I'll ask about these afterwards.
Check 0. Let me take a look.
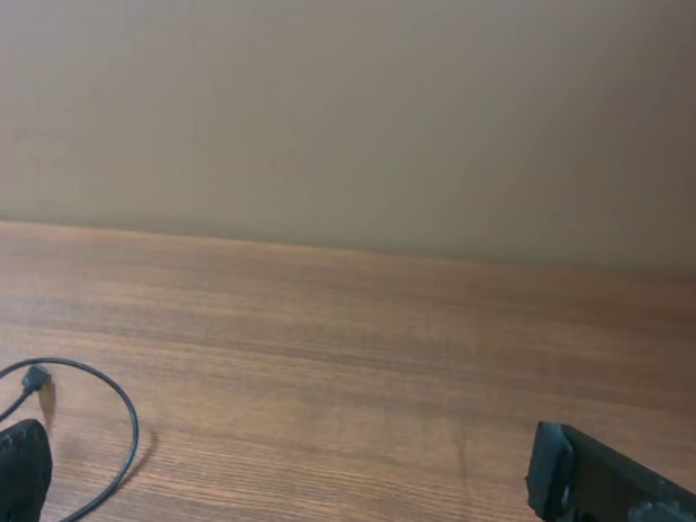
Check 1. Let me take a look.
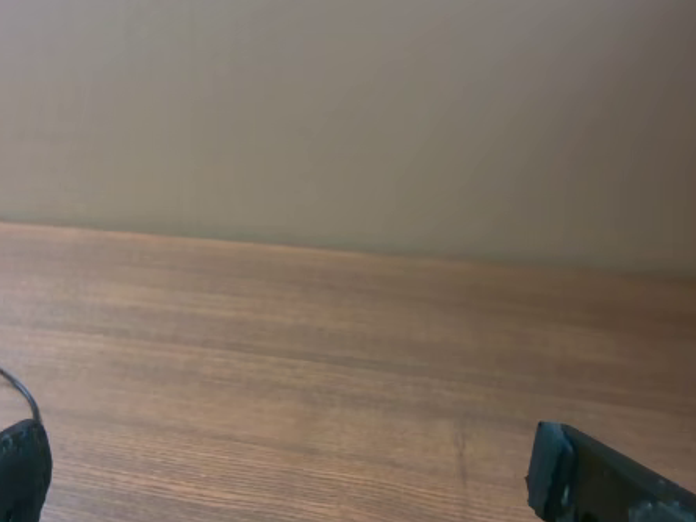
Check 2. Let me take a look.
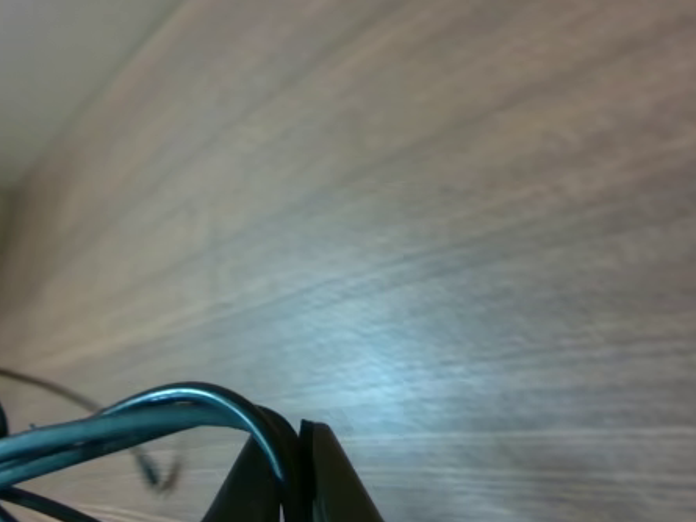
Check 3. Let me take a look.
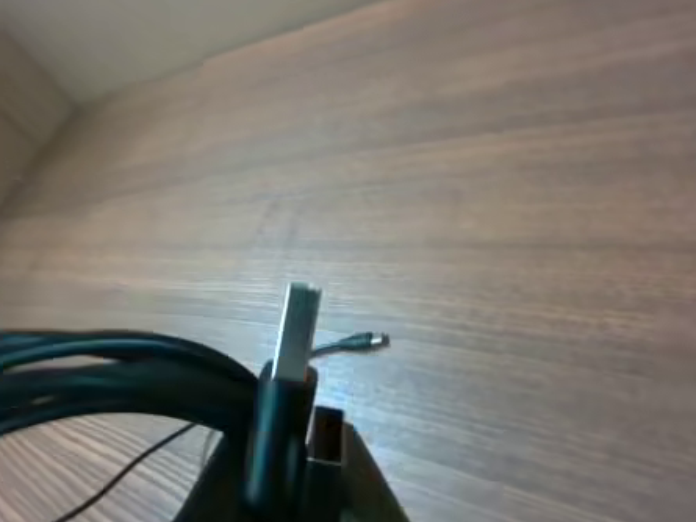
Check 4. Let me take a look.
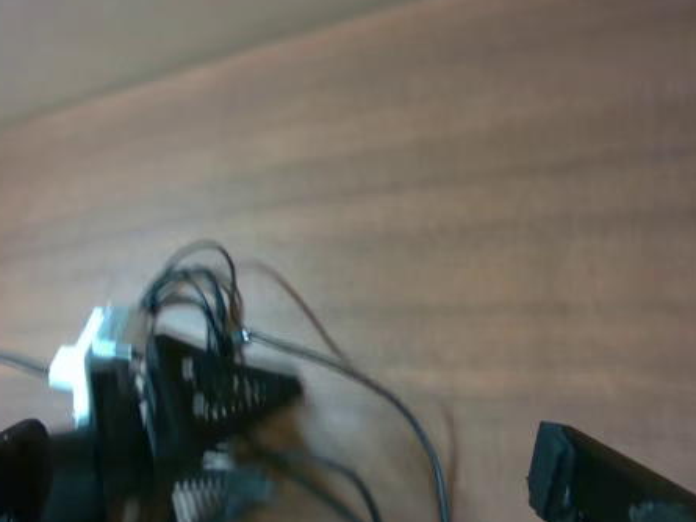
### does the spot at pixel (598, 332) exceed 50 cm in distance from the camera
no

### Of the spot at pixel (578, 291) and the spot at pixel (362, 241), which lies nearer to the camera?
the spot at pixel (578, 291)

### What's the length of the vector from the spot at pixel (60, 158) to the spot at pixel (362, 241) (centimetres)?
about 45.0 cm

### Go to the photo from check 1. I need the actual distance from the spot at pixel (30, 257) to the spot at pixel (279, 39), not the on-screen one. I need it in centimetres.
about 37.7 cm

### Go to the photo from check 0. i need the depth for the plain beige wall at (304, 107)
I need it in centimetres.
about 57.1 cm

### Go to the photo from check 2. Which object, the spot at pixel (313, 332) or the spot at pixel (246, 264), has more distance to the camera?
the spot at pixel (246, 264)

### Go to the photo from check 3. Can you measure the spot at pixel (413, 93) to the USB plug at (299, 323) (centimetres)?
about 40.1 cm

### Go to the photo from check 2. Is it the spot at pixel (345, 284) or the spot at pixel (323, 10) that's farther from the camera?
the spot at pixel (323, 10)

